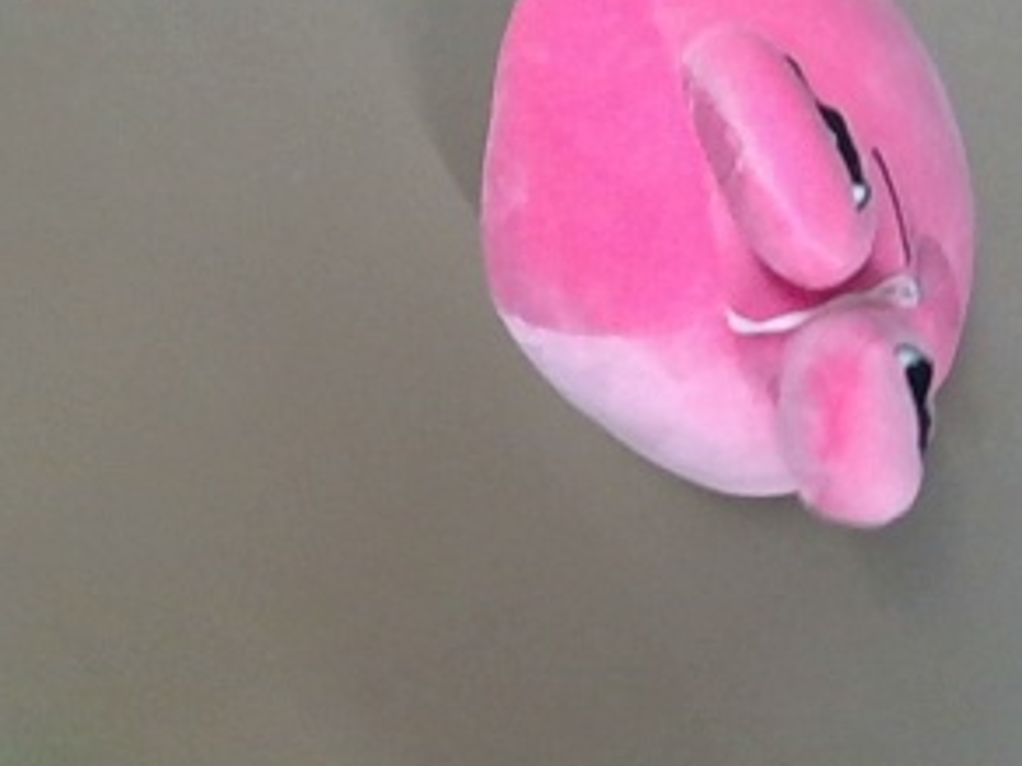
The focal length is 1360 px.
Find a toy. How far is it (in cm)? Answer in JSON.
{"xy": [726, 194], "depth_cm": 30.6}
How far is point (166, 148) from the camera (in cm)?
50.9
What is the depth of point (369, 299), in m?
0.52
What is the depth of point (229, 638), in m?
0.58
